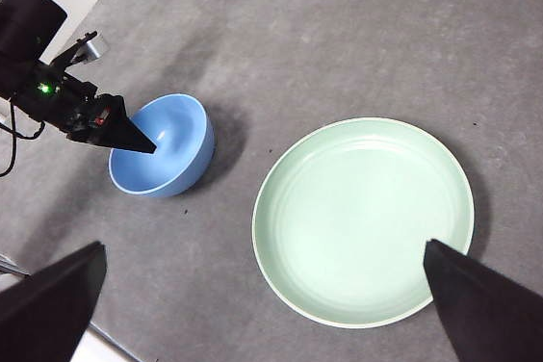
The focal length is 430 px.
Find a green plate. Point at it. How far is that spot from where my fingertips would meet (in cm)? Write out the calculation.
Where the fingertips would meet: at (268, 254), depth ≈ 12.3 cm
Green plate: at (363, 222), depth ≈ 40.5 cm
Ahead = object depth - fingertip depth = 40.5 - 12.3 = 28.2 cm
Right of the fingertips ≈ 9.1 cm
Down from the fingertips ≈ 3.8 cm
Straight-line distance = sqrt(ahead^2 + right^2 + down^2) = sqrt(28.2^2 + 9.1^2 + 3.8^2) = 29.9 cm
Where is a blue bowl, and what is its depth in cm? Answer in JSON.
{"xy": [167, 160], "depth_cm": 55.2}
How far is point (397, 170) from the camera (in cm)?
41.8
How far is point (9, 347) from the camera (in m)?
0.084
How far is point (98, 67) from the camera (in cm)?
75.7
